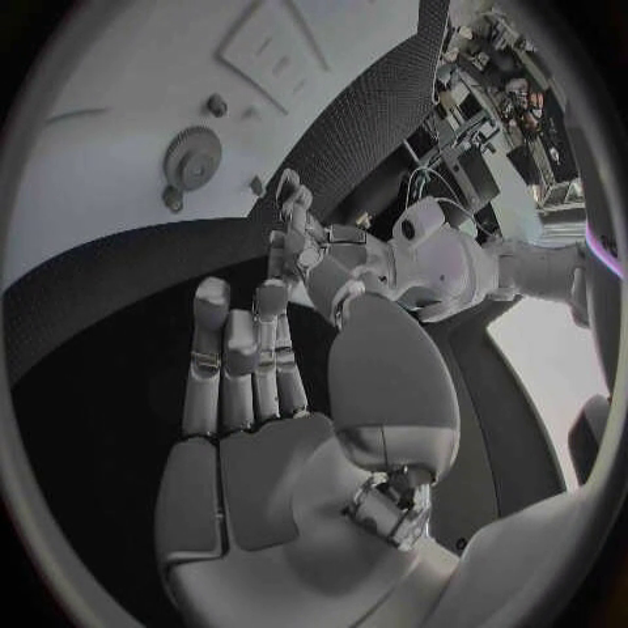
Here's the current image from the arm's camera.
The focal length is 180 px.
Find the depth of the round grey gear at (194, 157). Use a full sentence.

The camera sees the round grey gear at (194, 157) at a depth of 4.6 inches.

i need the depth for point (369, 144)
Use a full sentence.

The distance from the camera to point (369, 144) comes out to 14.0 inches.

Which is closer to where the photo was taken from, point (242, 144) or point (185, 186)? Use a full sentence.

Checking point (242, 144) against point (185, 186), the one with less depth is point (185, 186).

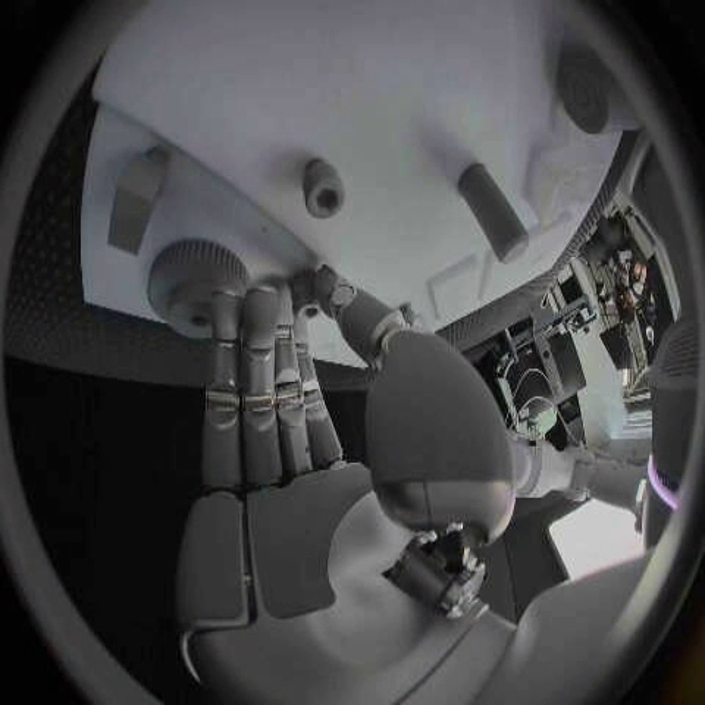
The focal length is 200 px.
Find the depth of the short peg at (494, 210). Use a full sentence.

The camera sees the short peg at (494, 210) at a depth of 2.3 inches.

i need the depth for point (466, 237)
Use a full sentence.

The distance from the camera to point (466, 237) comes out to 4.7 inches.

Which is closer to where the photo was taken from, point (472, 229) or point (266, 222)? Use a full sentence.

Checking point (472, 229) against point (266, 222), the one with less depth is point (266, 222).

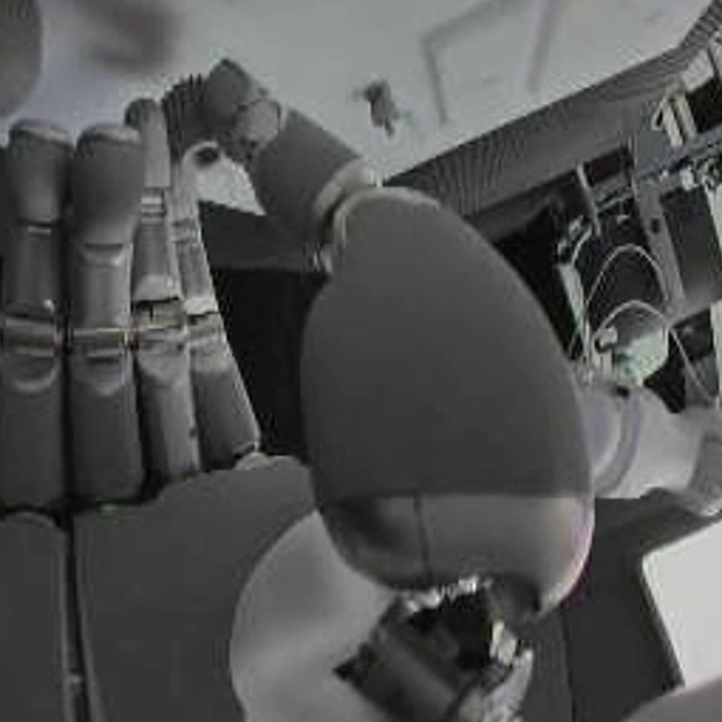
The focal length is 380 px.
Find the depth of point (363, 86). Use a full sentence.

The camera sees point (363, 86) at a depth of 6.4 inches.

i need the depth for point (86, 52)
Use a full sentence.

The distance from the camera to point (86, 52) comes out to 3.1 inches.

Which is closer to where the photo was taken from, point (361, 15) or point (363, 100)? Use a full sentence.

Checking point (361, 15) against point (363, 100), the one with less depth is point (361, 15).

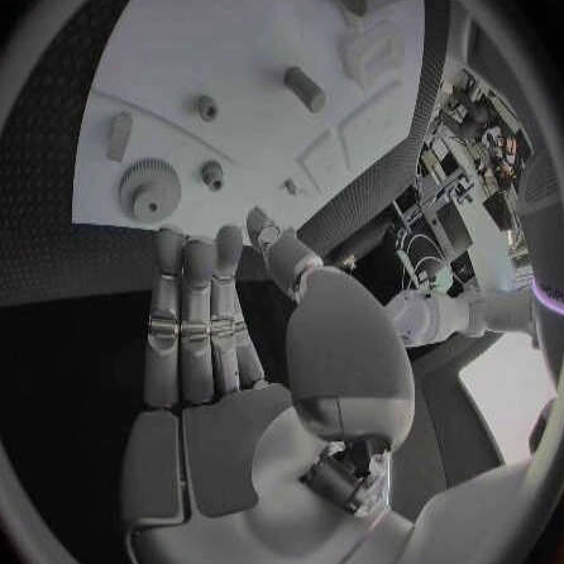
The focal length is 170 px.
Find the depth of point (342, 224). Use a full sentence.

The camera sees point (342, 224) at a depth of 21.0 inches.

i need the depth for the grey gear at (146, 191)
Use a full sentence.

The distance from the camera to the grey gear at (146, 191) comes out to 4.2 inches.

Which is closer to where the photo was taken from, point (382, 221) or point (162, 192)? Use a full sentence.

Checking point (382, 221) against point (162, 192), the one with less depth is point (162, 192).

